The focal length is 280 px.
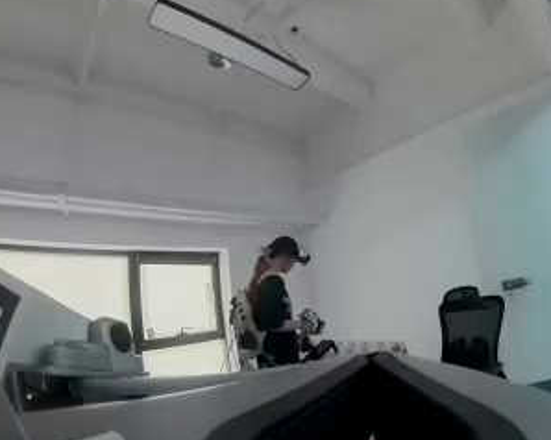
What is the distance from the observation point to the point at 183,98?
3.076m

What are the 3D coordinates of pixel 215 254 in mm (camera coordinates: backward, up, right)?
(-3389, -392, -702)

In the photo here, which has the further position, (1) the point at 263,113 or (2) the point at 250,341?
(1) the point at 263,113

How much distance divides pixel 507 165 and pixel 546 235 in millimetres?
632

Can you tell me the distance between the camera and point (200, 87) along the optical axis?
9.669 feet

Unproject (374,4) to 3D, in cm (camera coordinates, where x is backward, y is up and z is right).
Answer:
(-200.6, 193.0, 72.9)

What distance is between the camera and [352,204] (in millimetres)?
3025

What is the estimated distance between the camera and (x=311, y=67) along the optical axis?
8.216 feet

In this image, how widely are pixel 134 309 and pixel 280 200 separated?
1984 mm

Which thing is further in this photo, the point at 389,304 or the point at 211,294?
the point at 211,294

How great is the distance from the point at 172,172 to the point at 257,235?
49.11 inches

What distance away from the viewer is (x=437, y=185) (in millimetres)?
2138

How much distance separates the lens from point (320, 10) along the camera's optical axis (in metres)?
2.126

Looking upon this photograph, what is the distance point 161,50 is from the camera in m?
2.480

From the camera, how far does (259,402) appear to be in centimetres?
7.5

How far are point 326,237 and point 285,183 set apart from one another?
86.2cm

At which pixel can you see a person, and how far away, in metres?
(272, 304), 1.766 metres

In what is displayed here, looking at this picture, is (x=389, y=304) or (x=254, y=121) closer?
(x=389, y=304)
